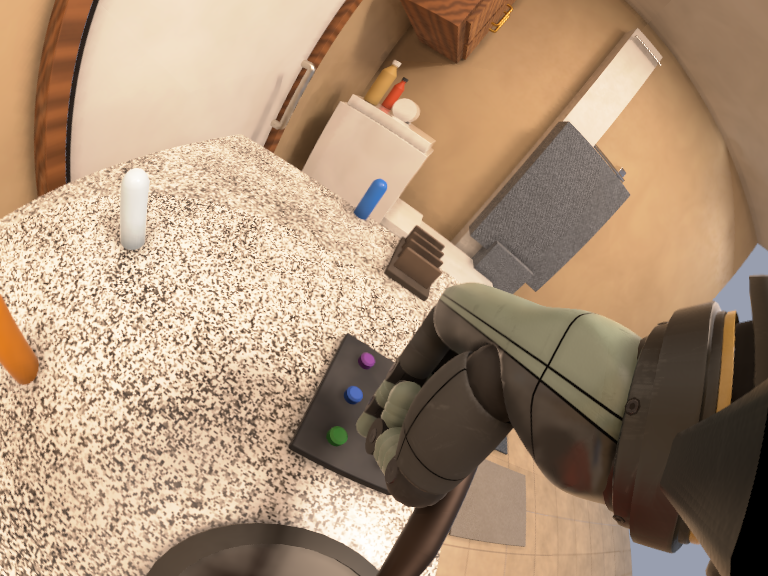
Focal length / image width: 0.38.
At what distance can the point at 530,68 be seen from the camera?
1.15 metres

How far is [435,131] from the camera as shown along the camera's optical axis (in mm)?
1501

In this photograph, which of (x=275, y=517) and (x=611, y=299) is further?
(x=611, y=299)

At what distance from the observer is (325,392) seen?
239 mm

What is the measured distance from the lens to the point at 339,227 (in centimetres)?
46.7

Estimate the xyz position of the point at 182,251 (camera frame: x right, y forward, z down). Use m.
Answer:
(-0.216, 0.256, -0.039)

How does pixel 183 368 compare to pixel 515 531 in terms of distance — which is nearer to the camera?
pixel 183 368

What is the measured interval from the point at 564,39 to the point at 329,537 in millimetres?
2103

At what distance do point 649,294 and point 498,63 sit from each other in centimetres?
200.9

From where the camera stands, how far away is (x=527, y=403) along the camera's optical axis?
0.214 feet

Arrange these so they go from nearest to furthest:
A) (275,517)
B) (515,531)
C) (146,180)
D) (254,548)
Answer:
(254,548), (275,517), (146,180), (515,531)

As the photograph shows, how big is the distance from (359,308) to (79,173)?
0.56m

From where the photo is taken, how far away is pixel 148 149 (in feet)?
1.37

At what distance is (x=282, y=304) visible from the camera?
0.967 feet

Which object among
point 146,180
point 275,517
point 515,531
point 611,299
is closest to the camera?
point 275,517

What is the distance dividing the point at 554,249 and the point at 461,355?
1.67m

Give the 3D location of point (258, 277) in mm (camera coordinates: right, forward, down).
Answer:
(-139, 299, -12)

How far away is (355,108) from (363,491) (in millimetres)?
1239

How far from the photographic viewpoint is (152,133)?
39.9 cm

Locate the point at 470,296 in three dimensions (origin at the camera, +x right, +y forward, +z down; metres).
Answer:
(0.037, 0.121, 0.004)

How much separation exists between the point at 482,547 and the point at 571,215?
1.81m

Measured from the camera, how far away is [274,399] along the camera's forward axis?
22.0 cm

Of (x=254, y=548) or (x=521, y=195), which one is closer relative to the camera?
(x=254, y=548)
